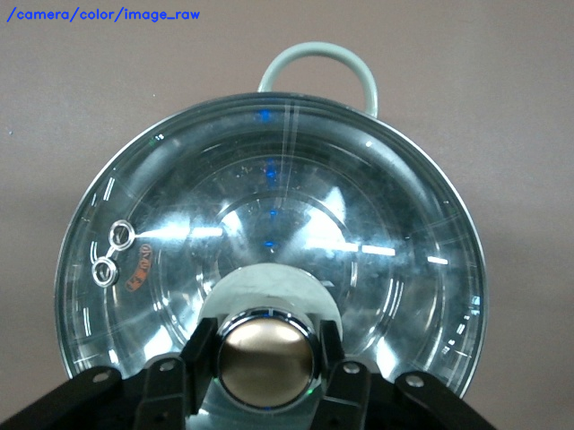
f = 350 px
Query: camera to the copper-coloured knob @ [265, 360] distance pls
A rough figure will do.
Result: About 138 mm.
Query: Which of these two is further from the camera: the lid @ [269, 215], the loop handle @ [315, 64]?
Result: The loop handle.
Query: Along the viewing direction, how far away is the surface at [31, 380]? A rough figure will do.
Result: About 333 mm.
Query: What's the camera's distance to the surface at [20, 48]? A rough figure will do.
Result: About 305 mm.
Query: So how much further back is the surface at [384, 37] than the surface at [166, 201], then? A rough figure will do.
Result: About 104 mm.
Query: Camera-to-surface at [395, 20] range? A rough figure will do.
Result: About 311 mm.
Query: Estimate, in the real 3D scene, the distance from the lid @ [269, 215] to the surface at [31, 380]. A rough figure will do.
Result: About 308 mm.
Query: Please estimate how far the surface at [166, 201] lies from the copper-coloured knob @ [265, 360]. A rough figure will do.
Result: About 117 mm.
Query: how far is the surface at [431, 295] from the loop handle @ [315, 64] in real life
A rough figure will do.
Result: About 222 mm.
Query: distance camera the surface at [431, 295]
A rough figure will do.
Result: About 209 mm.
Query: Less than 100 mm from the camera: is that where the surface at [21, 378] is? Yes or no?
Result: No.
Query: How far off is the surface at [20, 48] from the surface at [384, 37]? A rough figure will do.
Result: About 324 mm.
